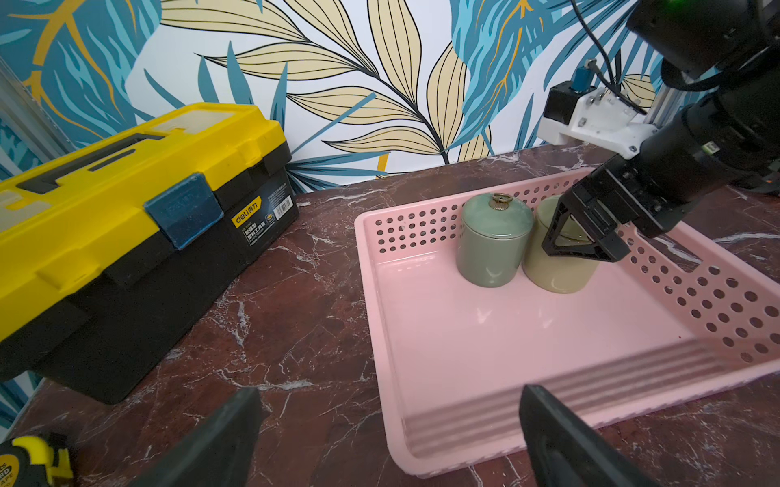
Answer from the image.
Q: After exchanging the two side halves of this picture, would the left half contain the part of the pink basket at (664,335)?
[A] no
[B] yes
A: B
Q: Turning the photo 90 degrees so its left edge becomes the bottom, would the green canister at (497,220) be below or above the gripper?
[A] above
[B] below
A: A
